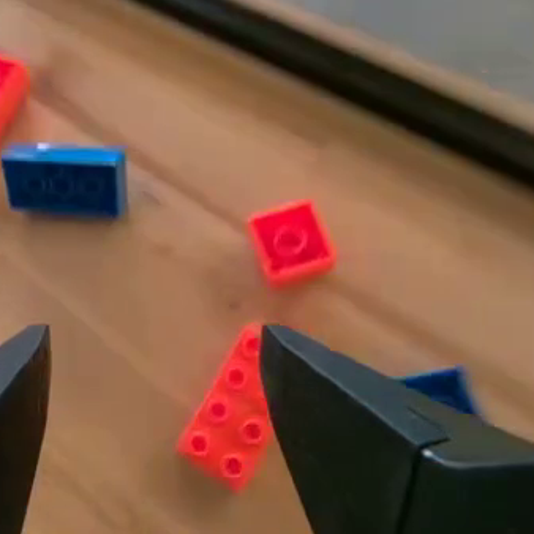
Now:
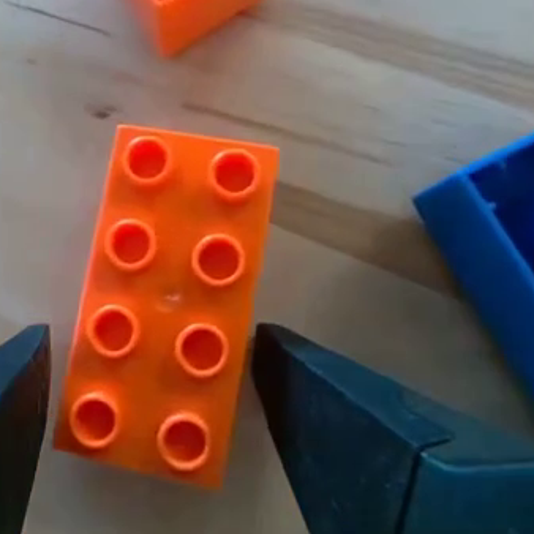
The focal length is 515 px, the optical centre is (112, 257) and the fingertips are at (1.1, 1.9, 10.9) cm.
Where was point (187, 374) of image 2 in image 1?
[243, 440]
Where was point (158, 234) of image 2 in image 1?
[247, 377]
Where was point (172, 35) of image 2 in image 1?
[275, 285]
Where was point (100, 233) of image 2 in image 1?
[224, 368]
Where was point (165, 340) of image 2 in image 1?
[237, 422]
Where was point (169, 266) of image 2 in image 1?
[248, 392]
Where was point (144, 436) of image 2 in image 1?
[216, 458]
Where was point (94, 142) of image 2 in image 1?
[226, 321]
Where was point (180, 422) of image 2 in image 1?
[233, 458]
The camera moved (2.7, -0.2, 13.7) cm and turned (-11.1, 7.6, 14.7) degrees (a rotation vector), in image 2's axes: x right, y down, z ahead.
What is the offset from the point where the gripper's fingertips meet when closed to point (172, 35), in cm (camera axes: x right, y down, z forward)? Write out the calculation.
In image 1: (275, 285)
Lens distortion: small
Without the rotation = (275, 285) rotated by (11.1, -7.6, -14.7) degrees = (194, 153)
Parallax in y = 153 - 35 = 118 px
Pixels from centre = 153 - 257 = -104 px
Depth = (focal length * move down - pixels from centre * move ahead) / parallax = (515 * (-0.2) - (-104) * 13.7) / 118 = (-103 - (-1424.8)) / 118 = 1321.8 / 118 = 11.2 cm
Right of the camera = (x - centre x) * depth / focal length = (172 - 112) * 11.2 / 515 = 1.3 cm
Down from the camera = (y - centre y) * depth / focal length = (35 - 257) * 11.2 / 515 = -4.8 cm
Offset = (right, down, depth) - fingertips = (1.3, -4.8, 11.2) - (1.1, 1.9, 10.9) = (0.2, -6.7, 0.3) cm
If I closed now, would that point be between the fingertips? no
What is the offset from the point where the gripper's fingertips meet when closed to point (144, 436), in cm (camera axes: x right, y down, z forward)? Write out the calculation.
In image 1: (216, 458)
Lens distortion: small
Without the rotation = (216, 458) rotated by (11.1, -7.6, -14.7) degrees = (175, 326)
Parallax in y = 326 - 436 = -110 px
Pixels from centre = 326 - 257 = 69 px
Depth = (focal length * move down - pixels from centre * move ahead) / parallax = (515 * (-0.2) - 69 * 13.7) / (-110) = (-103 - 945.3) / (-110) = -1048.3 / (-110) = 9.5 cm
Right of the camera = (x - centre x) * depth / focal length = (144 - 112) * 9.5 / 515 = 0.6 cm
Down from the camera = (y - centre y) * depth / focal length = (436 - 257) * 9.5 / 515 = 3.3 cm
Offset = (right, down, depth) - fingertips = (0.6, 3.3, 9.5) - (1.1, 1.9, 10.9) = (-0.5, 1.4, -1.4) cm
If I closed now, would that point be between the fingertips? yes
